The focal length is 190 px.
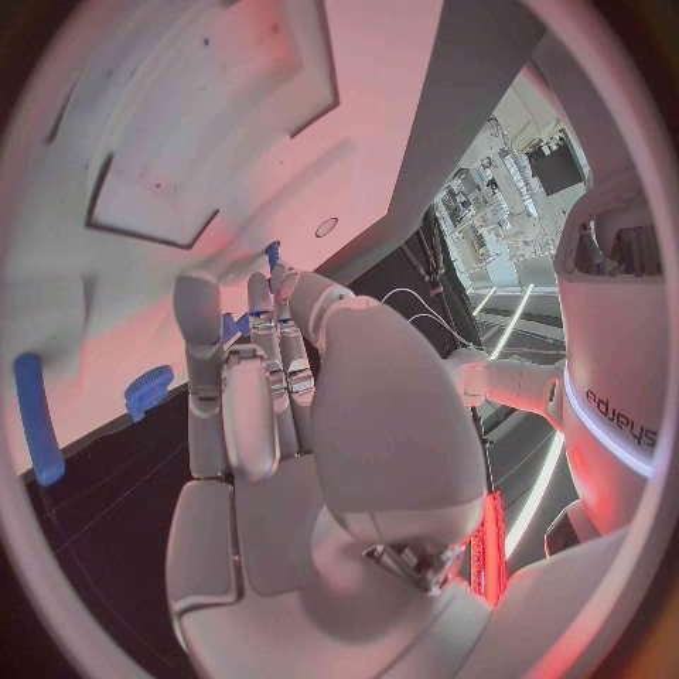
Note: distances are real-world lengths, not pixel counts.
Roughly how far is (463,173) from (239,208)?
3733 mm

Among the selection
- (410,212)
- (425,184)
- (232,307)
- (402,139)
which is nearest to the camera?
(402,139)

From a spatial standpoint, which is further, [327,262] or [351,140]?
[327,262]

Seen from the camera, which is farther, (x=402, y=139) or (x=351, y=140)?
(x=402, y=139)

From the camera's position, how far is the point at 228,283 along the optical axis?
0.12 meters

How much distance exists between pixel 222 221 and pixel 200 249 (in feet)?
0.05

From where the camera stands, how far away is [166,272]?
72 millimetres

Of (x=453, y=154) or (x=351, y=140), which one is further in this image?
(x=453, y=154)

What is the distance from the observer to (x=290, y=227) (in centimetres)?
11.8

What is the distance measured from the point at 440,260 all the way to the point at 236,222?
70.7 centimetres

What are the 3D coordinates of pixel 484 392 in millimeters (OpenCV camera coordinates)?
(377, 108, 377)

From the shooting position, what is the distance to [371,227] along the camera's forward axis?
240 millimetres

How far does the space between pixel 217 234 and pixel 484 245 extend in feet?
13.27

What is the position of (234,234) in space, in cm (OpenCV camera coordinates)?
(-5.0, -4.3, 8.5)

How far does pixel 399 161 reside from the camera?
0.13m

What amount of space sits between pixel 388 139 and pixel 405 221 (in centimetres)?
28.0

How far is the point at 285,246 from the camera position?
13.6cm

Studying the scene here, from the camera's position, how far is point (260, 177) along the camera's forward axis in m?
0.07

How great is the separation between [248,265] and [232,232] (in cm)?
4.0

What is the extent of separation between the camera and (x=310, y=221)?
0.13 meters

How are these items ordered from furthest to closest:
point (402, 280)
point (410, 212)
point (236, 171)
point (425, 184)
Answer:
point (402, 280) > point (410, 212) > point (425, 184) > point (236, 171)

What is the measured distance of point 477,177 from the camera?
209.3cm

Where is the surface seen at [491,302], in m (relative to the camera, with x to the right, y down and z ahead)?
(3.508, -0.644, 3.311)
